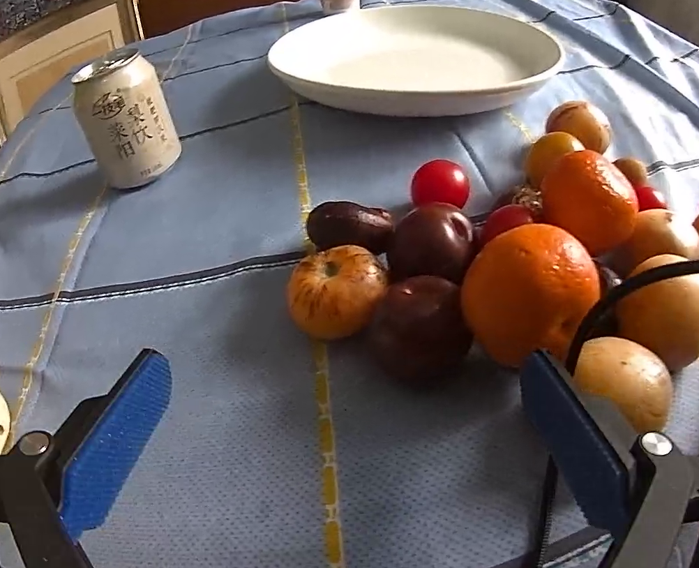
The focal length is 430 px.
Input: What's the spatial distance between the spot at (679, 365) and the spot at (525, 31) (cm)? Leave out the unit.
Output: 35.2
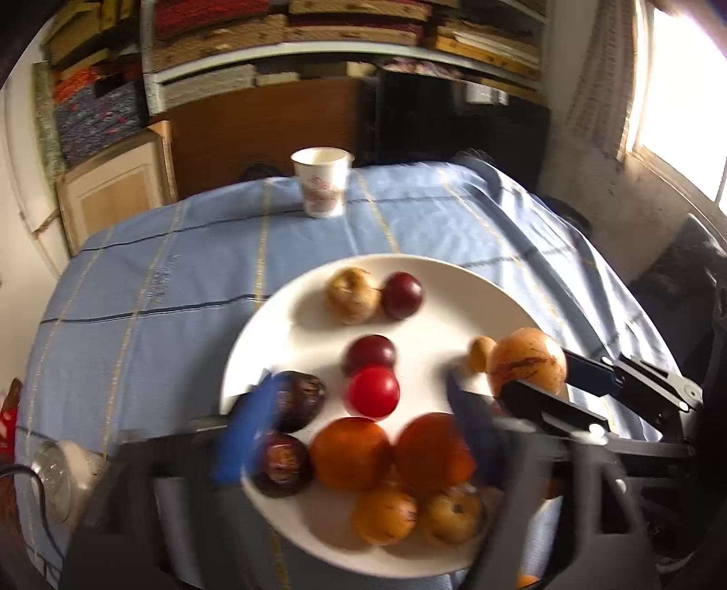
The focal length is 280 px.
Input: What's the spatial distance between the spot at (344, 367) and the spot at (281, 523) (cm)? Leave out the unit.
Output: 11.1
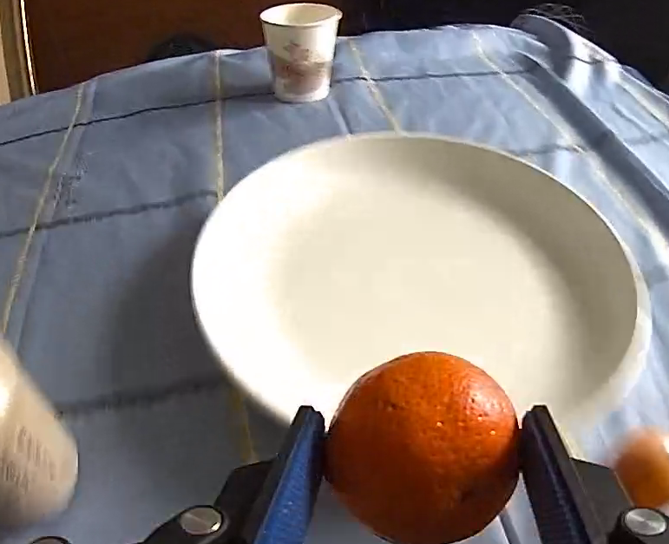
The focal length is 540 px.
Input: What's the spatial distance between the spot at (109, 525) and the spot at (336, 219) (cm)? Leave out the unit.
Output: 23.6
